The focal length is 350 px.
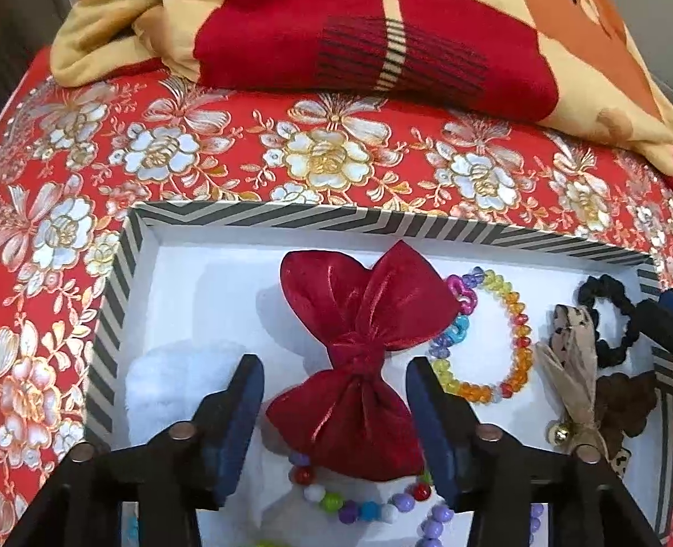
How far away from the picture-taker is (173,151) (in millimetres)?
198

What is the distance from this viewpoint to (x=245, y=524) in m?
0.126

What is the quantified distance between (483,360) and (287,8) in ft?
0.878

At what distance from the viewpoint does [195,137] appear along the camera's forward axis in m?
0.204

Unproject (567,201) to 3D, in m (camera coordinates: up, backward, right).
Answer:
(0.058, -0.230, 0.181)

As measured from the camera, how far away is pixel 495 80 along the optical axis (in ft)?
0.698

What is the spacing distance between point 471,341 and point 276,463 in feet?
0.376

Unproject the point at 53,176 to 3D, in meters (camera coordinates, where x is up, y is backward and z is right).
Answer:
(0.069, -0.181, -0.197)

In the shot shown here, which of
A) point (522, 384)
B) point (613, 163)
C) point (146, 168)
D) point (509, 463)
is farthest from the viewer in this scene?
point (613, 163)

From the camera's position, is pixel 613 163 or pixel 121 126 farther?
pixel 613 163

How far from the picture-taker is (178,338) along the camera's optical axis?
0.155 metres

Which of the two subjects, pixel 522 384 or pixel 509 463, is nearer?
pixel 509 463

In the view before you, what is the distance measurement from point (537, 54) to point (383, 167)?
18.0 centimetres

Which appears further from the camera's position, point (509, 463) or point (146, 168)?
point (146, 168)

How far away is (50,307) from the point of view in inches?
5.95

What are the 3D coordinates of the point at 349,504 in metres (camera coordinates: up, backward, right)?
(-0.103, -0.133, 0.006)

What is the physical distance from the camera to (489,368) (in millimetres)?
169

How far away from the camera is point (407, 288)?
156 mm

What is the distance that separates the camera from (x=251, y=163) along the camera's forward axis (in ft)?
0.659

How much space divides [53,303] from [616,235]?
1.345 feet

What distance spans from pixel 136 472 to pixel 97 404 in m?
0.069

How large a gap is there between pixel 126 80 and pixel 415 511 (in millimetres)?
355

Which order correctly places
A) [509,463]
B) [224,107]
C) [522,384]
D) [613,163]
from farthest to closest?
[613,163] > [224,107] > [522,384] > [509,463]
